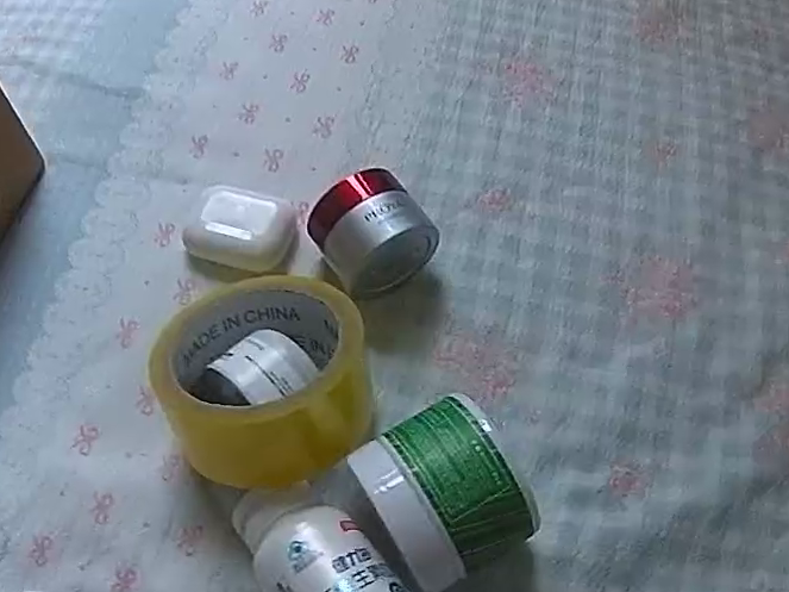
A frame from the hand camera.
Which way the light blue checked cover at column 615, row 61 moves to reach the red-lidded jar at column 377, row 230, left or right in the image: left.
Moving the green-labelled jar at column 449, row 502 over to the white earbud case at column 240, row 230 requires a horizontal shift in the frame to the left.
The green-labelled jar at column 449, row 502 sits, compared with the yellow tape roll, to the right in the photo.
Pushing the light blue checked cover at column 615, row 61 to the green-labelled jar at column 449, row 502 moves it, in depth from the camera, closer
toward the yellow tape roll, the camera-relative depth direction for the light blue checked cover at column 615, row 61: closer
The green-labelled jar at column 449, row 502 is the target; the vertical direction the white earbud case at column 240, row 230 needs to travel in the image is down.
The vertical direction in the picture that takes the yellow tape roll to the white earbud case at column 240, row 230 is up.
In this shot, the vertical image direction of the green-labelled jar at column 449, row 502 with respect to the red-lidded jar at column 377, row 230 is down.
